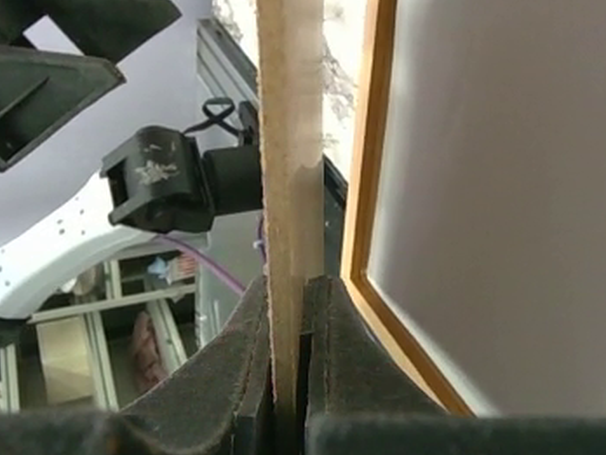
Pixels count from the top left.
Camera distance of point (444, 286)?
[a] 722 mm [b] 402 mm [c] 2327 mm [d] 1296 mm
b
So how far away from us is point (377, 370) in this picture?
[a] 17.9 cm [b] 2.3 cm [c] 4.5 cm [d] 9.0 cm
d
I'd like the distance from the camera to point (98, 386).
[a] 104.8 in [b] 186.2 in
a
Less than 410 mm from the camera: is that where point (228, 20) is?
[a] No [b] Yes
a
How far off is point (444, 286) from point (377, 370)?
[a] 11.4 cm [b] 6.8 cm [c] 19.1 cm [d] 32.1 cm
d
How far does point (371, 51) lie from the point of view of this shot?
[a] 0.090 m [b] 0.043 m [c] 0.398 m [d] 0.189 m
c
